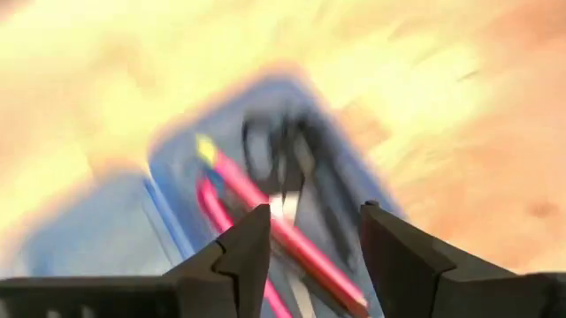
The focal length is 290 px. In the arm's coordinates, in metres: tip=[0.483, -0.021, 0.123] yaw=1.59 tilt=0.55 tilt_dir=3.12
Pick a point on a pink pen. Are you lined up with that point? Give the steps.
Pink pen: pixel (283, 238)
Where the gripper would land: (295, 216)
Gap right in the image ≈ -0.009 m
Gap up in the image ≈ -0.017 m
Image right, in the arm's axes = (cos(yaw), sin(yaw)) = (cos(1.59), sin(1.59)) = (-0.019, 1.000)
Image up, in the arm's axes = (-sin(yaw), cos(yaw)) = (-1.000, -0.019)
Move = gap right × image right + gap up × image up = -0.009 × (-0.019, 1.000) + (-0.017) × (-1.000, -0.019) = (0.017, -0.009) m
New position = tip + move = (0.483, -0.021) + (0.017, -0.009) = (0.500, -0.030) m
Distance to move = √(0.017² + (-0.009)²) = 0.019 m
Lined up (within 0.02 m)? 0.019 < 0.02, so yes
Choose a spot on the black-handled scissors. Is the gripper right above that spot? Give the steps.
Black-handled scissors: pixel (283, 163)
Where the gripper would land: (295, 216)
Gap right in the image ≈ -0.009 m
Gap up in the image ≈ 0.041 m
Image right, in the arm's axes = (cos(yaw), sin(yaw)) = (cos(1.59), sin(1.59)) = (-0.019, 1.000)
Image up, in the arm's axes = (-sin(yaw), cos(yaw)) = (-1.000, -0.019)
Move = gap right × image right + gap up × image up = -0.009 × (-0.019, 1.000) + 0.041 × (-1.000, -0.019) = (-0.041, -0.010) m
New position = tip + move = (0.483, -0.021) + (-0.041, -0.010) = (0.442, -0.031) m
Distance to move = √((-0.041)² + (-0.010)²) = 0.042 m
Lined up (within 0.02 m)? 0.042 ≥ 0.02, so no
